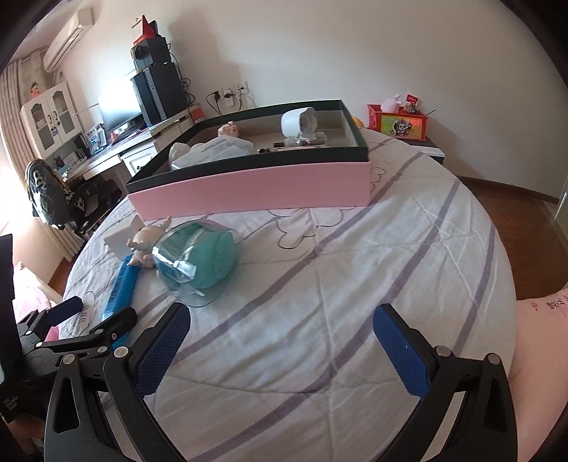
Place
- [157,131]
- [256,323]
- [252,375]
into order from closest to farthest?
[252,375]
[256,323]
[157,131]

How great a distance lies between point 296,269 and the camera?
160 millimetres

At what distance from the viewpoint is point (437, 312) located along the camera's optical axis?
0.110m

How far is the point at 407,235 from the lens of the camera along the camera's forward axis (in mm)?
159

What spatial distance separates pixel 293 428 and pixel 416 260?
0.139 m

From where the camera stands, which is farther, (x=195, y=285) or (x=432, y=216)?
(x=432, y=216)

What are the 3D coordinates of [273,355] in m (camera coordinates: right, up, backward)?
(-0.004, -0.066, -0.118)

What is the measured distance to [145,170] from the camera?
253mm

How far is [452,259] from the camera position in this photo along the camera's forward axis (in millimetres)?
132

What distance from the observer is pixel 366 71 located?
927mm

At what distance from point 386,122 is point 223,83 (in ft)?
3.364

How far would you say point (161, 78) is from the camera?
86.4cm

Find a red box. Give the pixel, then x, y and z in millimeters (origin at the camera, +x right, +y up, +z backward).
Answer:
(397, 122), at (650, 668, -950)

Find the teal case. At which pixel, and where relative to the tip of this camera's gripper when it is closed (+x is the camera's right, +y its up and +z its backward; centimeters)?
[199,259], offset (-5.3, 2.6, -0.4)

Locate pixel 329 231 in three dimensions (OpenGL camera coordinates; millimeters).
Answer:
(42, 10, -181)

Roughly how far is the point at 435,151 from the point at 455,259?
45.35 inches

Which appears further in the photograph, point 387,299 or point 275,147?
point 275,147

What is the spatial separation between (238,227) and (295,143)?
0.148 meters

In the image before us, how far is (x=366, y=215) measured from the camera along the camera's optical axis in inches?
7.26
